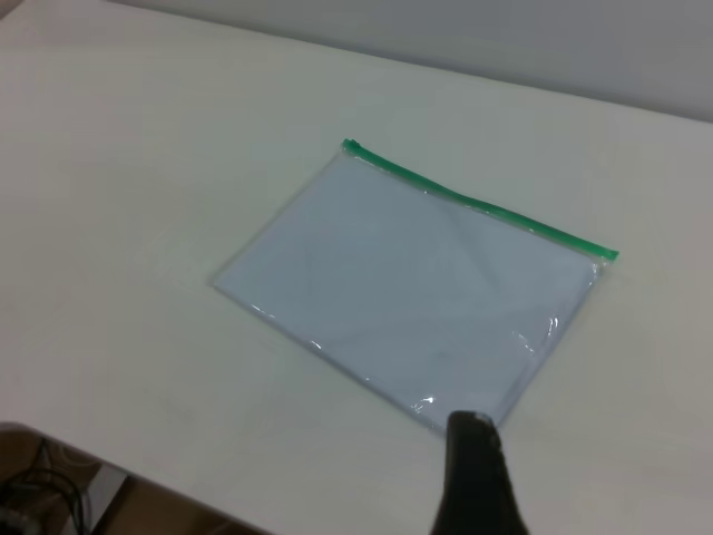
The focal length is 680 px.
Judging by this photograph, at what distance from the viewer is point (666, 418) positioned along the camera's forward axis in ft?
1.815

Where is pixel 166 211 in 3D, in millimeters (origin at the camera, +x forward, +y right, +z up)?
(740, -200, 68)

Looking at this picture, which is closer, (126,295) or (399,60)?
(126,295)

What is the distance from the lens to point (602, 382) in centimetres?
57.6

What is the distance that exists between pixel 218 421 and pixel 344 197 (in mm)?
273

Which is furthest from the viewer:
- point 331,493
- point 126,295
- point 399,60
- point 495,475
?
point 399,60

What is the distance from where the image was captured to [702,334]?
0.593 meters

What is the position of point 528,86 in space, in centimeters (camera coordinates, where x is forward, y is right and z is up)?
(82.3, 21.5, 22.6)

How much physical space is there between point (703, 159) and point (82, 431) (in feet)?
2.165

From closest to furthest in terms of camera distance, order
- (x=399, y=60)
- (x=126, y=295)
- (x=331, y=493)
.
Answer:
(x=331, y=493)
(x=126, y=295)
(x=399, y=60)

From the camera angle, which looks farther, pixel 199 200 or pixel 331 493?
pixel 199 200

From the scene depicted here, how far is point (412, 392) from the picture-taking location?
1.924 ft

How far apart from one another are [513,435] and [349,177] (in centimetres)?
33.0

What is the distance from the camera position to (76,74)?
89.8cm

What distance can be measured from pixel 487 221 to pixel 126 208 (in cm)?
39.0

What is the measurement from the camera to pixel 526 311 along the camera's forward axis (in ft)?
2.044

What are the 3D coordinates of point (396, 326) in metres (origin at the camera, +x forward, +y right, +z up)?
(0.627, 0.042, -0.049)

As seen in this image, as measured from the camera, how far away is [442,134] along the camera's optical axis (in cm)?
76.7

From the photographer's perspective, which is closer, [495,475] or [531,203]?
[495,475]

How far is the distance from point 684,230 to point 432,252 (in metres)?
0.241

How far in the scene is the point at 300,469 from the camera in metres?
0.557

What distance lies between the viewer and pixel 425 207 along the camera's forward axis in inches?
27.83

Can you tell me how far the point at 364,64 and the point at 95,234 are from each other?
386 millimetres
